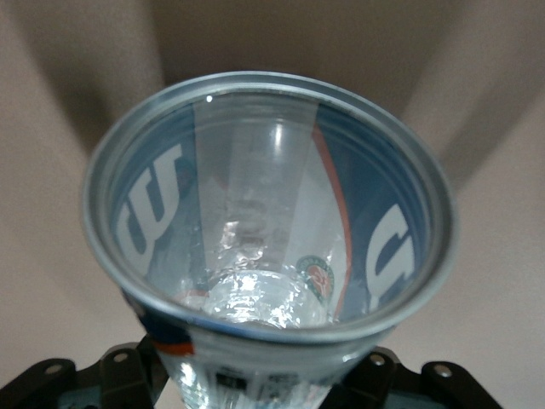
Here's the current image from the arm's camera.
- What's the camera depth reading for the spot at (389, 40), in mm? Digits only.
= 92
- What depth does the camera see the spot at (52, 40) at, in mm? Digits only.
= 92
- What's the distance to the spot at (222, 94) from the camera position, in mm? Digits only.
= 107
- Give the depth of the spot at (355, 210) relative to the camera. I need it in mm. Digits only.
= 131
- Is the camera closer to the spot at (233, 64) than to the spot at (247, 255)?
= Yes.
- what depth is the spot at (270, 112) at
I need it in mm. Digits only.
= 113
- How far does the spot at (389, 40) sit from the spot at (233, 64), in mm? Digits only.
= 45
